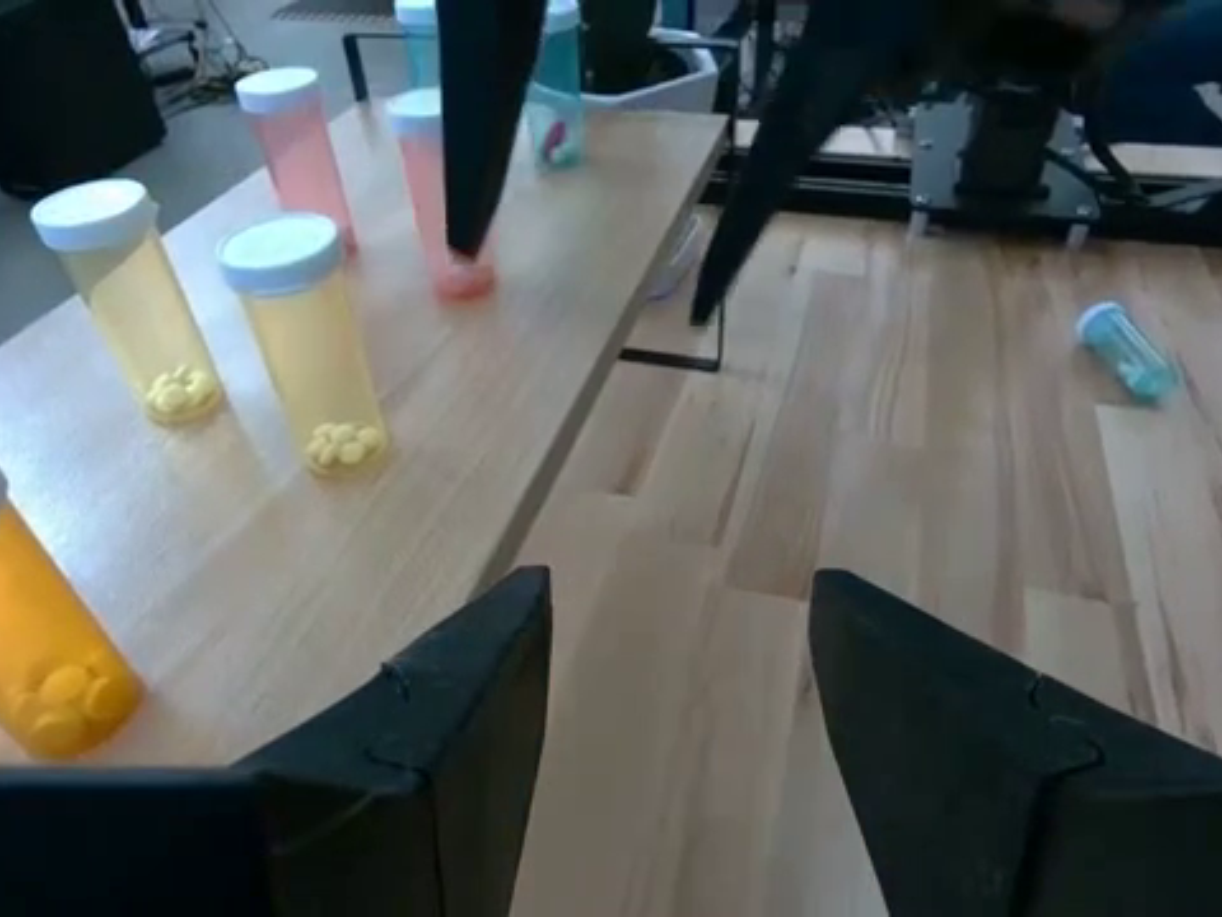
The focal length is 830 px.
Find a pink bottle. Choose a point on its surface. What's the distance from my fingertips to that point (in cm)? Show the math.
Where the fingertips would meet: pixel (697, 609), depth: about 11.0 cm
Pink bottle: pixel (278, 92), depth: about 26.3 cm
Ahead = object depth - fingertip depth = 26.3 - 11.0 = 15.3 cm
Right of the fingertips: about -12.0 cm
Down from the fingertips: about -13.8 cm
Distance = sqrt(ahead^2 + right^2 + down^2) = sqrt(15.3^2 + (-12.0)^2 + (-13.8)^2) = 23.8 cm
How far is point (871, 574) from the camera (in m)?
0.36
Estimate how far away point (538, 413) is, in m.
0.23
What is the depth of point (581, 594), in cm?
36.3
